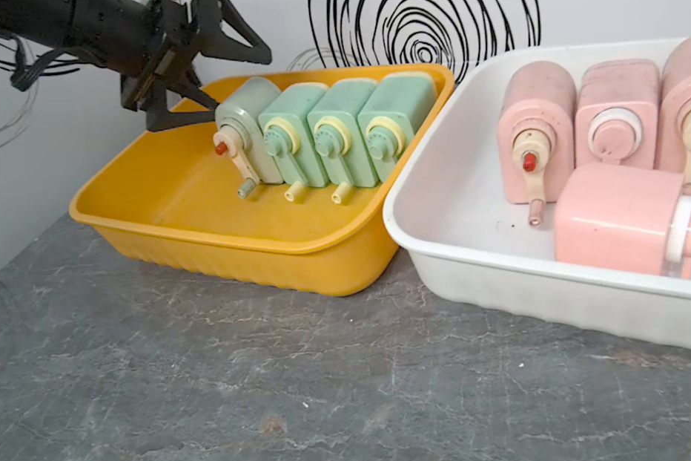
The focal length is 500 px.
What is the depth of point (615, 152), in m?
0.350
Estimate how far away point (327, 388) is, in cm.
35.1
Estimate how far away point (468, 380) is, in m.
0.326
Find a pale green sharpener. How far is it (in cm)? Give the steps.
Position in the image: (400, 104)
Opposite edges: (369, 154), (418, 72)
Apparent size = sqrt((418 - 369)^2 + (154 - 72)^2) = 96 px
Real size: about 8.2 cm
Depth = focal length * real size / apparent size = 500 * 8.2 / 96 = 42.7 cm
